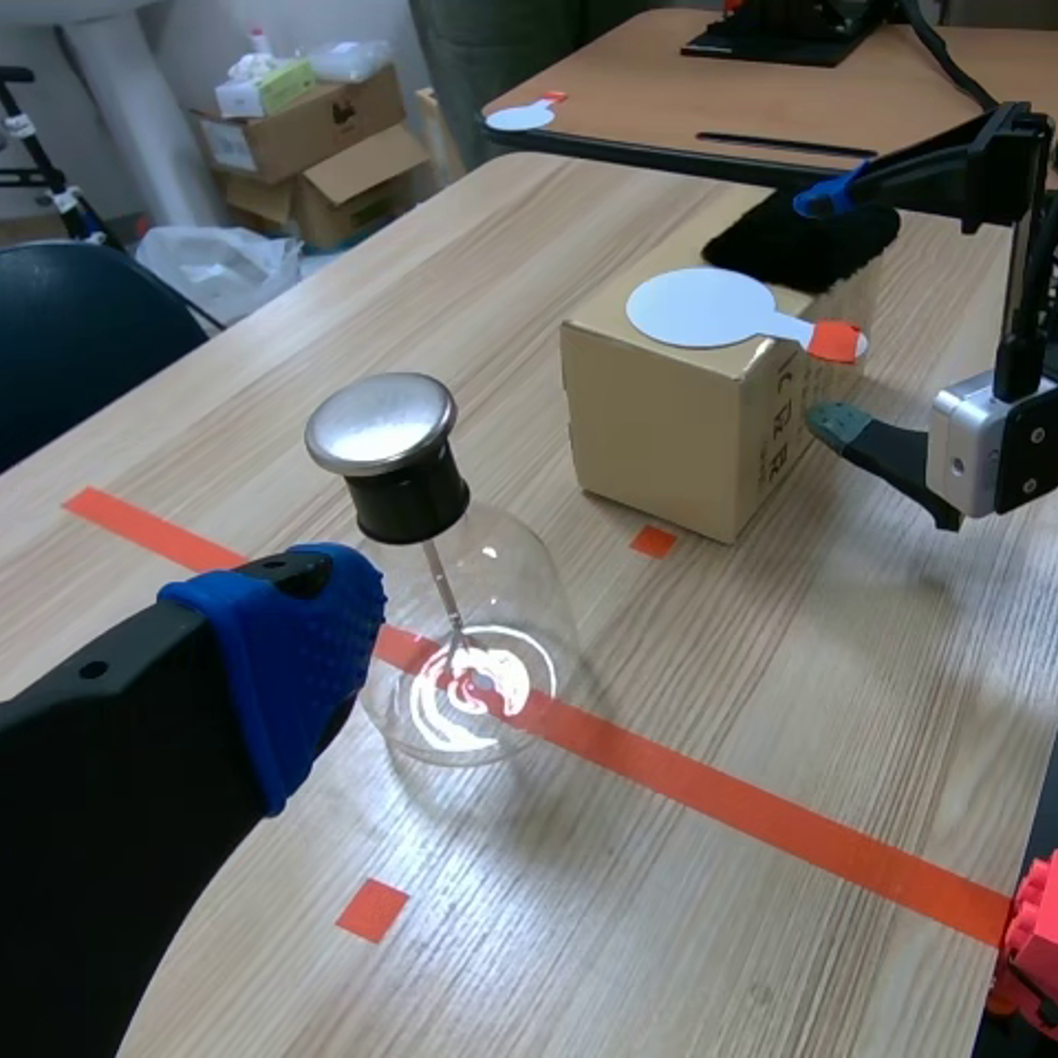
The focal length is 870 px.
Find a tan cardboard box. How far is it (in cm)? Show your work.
Location: (270, 148)
Edge pixels: (207, 154), (402, 107)
Span in pixels = √((402 - 207)² + (154 - 107)²) = 201 px
True span ≈ 50.1 cm
Distance = focal length · true span / span in pixels = 870 · 50.1 / 201 = 216.9 cm
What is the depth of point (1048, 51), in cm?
95.5
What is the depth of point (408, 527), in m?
0.29
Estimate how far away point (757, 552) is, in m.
0.45
